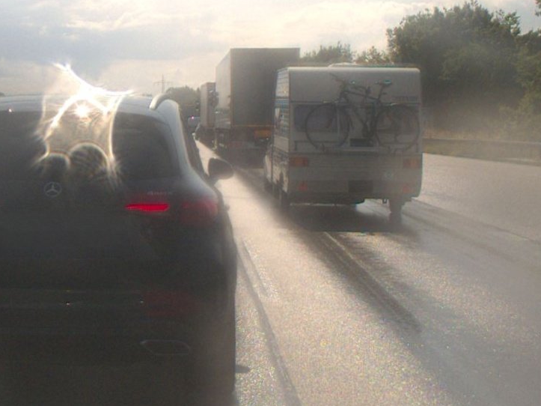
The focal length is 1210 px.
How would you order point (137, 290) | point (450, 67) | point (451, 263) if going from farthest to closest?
1. point (450, 67)
2. point (451, 263)
3. point (137, 290)

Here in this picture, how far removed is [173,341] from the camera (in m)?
5.86

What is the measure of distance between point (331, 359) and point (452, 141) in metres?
57.1

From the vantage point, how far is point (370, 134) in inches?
760

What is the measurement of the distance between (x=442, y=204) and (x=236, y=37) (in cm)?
2166

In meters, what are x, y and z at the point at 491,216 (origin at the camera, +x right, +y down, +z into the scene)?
(3.60, 0.20, 20.46)

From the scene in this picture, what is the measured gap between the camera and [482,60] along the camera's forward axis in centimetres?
7515

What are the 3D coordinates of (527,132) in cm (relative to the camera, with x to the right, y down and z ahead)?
(1218, -325, 5949)

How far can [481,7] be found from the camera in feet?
265

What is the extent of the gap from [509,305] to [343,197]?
9.54 meters

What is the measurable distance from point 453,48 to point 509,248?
211ft

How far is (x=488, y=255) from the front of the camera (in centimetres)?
1460

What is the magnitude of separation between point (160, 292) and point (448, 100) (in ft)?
248

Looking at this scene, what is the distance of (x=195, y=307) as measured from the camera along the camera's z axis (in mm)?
5852

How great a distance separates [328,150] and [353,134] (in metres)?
0.55

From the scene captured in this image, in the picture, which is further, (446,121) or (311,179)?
(446,121)

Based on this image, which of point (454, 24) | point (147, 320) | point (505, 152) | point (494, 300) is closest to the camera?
point (147, 320)

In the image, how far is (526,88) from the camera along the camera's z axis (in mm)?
63705

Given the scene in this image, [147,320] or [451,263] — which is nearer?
[147,320]

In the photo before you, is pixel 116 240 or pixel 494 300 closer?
pixel 116 240

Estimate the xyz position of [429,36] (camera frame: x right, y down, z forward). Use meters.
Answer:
(10.21, -10.23, 78.97)

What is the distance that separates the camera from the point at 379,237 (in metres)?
16.5

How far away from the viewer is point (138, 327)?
5784 millimetres
